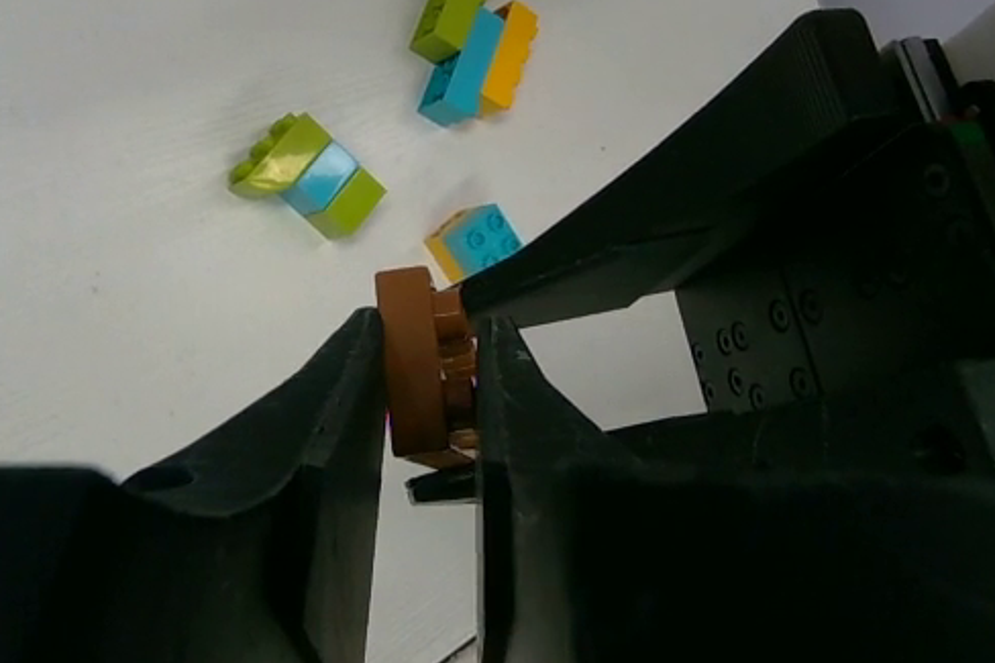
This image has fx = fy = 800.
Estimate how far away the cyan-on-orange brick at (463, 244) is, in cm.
45.7
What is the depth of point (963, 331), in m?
0.12
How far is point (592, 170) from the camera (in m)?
0.52
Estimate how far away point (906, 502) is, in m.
0.03
